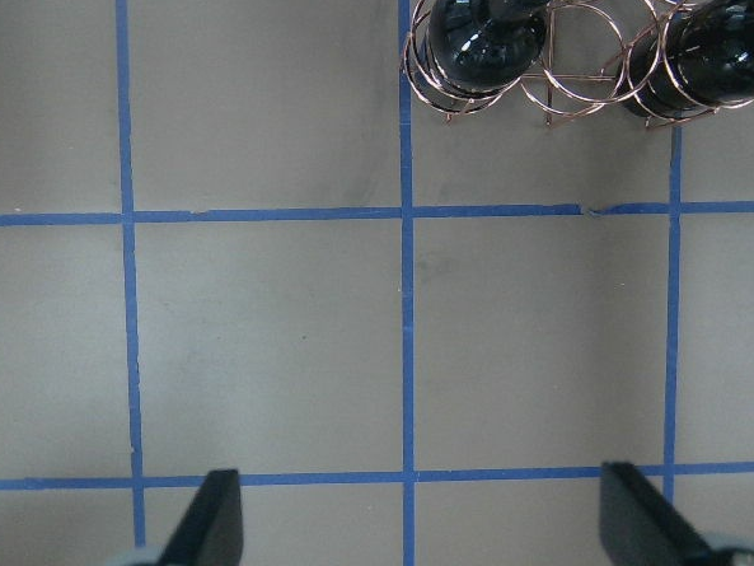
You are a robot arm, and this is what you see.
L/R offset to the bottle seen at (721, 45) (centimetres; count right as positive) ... 20.1
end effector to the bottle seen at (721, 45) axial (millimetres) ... 213
